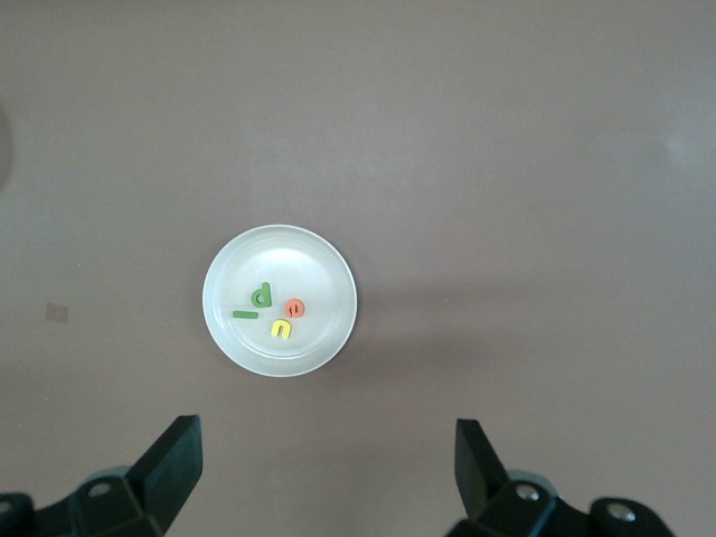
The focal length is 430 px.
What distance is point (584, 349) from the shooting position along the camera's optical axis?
584 millimetres

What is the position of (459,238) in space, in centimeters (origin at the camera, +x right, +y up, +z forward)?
(12.9, 4.1, 56.9)

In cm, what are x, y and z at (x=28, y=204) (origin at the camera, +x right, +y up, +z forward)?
(-44.0, 8.7, 56.7)

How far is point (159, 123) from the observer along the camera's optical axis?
1.820 feet

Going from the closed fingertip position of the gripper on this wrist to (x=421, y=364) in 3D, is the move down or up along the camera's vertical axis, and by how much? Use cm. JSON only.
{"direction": "down", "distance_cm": 6.8}

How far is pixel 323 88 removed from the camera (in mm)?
549

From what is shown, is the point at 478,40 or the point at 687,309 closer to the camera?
the point at 478,40

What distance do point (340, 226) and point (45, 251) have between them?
39.7 cm

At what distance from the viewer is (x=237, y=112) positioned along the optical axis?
1.813 feet

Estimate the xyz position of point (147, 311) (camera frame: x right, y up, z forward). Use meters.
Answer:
(-0.289, -0.056, 0.583)

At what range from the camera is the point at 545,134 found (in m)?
0.554

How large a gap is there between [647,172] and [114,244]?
27.83 inches

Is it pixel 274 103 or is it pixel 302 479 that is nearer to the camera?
pixel 274 103

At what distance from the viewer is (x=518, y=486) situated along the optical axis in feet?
0.352

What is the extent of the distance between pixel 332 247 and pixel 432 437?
0.298 meters

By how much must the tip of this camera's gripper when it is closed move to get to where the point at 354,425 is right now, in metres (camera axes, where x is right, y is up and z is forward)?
(0.001, -0.155, 0.434)

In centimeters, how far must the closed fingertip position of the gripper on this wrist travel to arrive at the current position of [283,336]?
42.3

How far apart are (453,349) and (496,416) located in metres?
0.113

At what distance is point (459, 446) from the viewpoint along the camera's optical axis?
0.467 ft

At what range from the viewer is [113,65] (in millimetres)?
547

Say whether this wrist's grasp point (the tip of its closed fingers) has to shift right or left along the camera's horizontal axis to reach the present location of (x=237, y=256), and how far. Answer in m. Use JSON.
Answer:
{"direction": "left", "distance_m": 0.150}

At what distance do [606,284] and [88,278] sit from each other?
695 millimetres

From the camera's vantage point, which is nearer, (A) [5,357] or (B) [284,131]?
(B) [284,131]

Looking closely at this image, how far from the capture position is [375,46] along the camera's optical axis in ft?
1.781

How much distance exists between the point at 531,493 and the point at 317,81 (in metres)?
0.542
